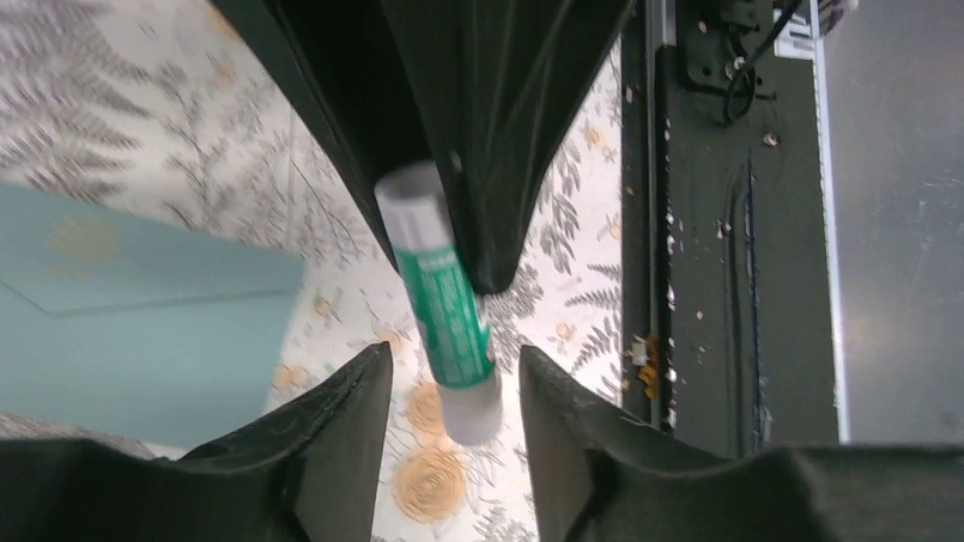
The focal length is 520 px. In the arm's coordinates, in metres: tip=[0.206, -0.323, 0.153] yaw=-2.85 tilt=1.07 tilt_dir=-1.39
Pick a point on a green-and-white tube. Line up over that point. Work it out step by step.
Green-and-white tube: pixel (454, 328)
Where the gripper would land: (451, 357)
Gap right in the picture ~ -0.002 m
Gap up in the picture ~ 0.006 m
Picture right, in the arm's axes = (cos(yaw), sin(yaw)) = (cos(-2.85), sin(-2.85)) = (-0.958, -0.287)
Picture up, in the arm's axes = (-sin(yaw), cos(yaw)) = (0.287, -0.958)
Move = gap right * picture right + gap up * picture up = -0.002 * (-0.958, -0.287) + 0.006 * (0.287, -0.958) = (0.004, -0.005) m
New position = tip + move = (0.206, -0.323) + (0.004, -0.005) = (0.210, -0.328) m
Distance to move = sqrt(0.004**2 + (-0.005)**2) = 0.006 m
Lined up before moving (within 0.02 m)? 0.006 < 0.02, so yes
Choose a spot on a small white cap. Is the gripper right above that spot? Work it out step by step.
Small white cap: pixel (472, 406)
Where the gripper would land: (451, 357)
Gap right in the picture ~ 0.007 m
Gap up in the picture ~ -0.014 m
Picture right, in the arm's axes = (cos(yaw), sin(yaw)) = (cos(-2.85), sin(-2.85)) = (-0.958, -0.287)
Picture up, in the arm's axes = (-sin(yaw), cos(yaw)) = (0.287, -0.958)
Move = gap right * picture right + gap up * picture up = 0.007 * (-0.958, -0.287) + (-0.014) * (0.287, -0.958) = (-0.011, 0.011) m
New position = tip + move = (0.206, -0.323) + (-0.011, 0.011) = (0.195, -0.312) m
Distance to move = sqrt((-0.011)**2 + 0.011**2) = 0.016 m
Lined up (within 0.02 m)? 0.016 < 0.02, so yes
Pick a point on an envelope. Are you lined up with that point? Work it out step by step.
Envelope: pixel (119, 311)
Where the gripper would land: (451, 357)
Gap right in the picture ~ -0.149 m
Gap up in the picture ~ 0.029 m
Picture right, in the arm's axes = (cos(yaw), sin(yaw)) = (cos(-2.85), sin(-2.85)) = (-0.958, -0.287)
Picture up, in the arm's axes = (-sin(yaw), cos(yaw)) = (0.287, -0.958)
Move = gap right * picture right + gap up * picture up = -0.149 * (-0.958, -0.287) + 0.029 * (0.287, -0.958) = (0.151, 0.015) m
New position = tip + move = (0.206, -0.323) + (0.151, 0.015) = (0.357, -0.308) m
Distance to move = sqrt(0.151**2 + 0.015**2) = 0.152 m
Lined up (within 0.02 m)? 0.152 >= 0.02, so no
